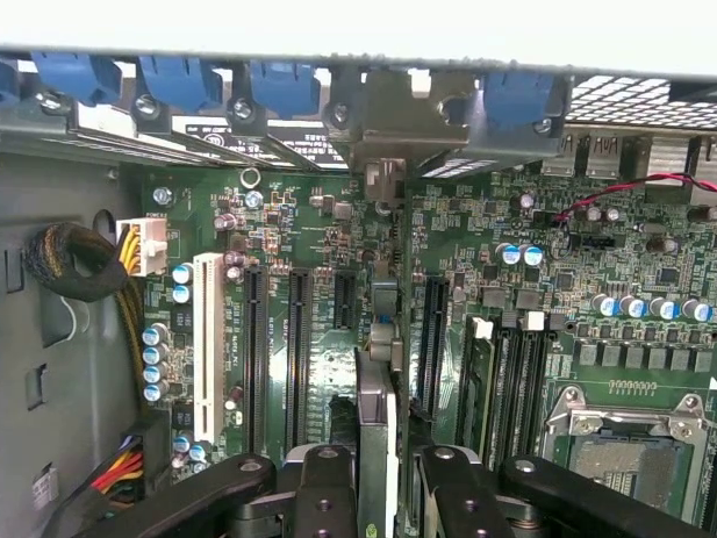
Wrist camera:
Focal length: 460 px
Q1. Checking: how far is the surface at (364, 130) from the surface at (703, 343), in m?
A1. 0.204 m or so.

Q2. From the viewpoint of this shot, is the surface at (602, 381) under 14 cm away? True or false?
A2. False

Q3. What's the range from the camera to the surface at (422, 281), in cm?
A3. Roughly 20.7 cm.

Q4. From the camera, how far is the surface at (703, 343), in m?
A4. Roughly 0.208 m from the viewpoint.

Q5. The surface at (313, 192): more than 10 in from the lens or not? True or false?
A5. False

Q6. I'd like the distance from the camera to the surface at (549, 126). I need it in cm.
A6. Roughly 9.2 cm.

